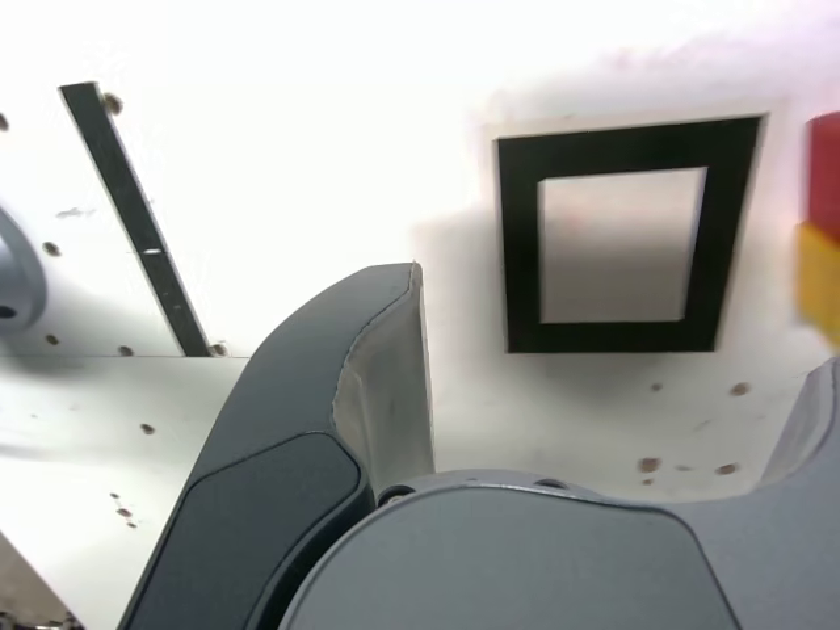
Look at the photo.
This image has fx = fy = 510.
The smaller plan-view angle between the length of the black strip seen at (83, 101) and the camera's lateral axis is 81°.
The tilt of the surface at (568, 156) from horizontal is 0°.
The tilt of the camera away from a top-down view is 34°.
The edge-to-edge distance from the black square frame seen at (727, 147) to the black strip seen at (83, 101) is 17 cm.
